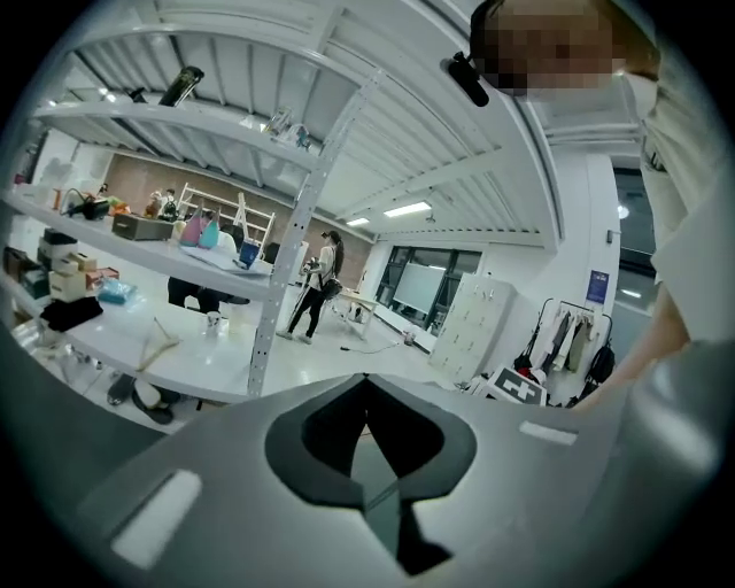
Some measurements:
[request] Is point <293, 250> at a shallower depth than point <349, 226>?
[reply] Yes
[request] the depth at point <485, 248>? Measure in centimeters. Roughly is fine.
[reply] About 310 cm
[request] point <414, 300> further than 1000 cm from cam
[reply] No
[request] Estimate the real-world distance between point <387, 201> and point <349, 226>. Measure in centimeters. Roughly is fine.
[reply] About 166 cm
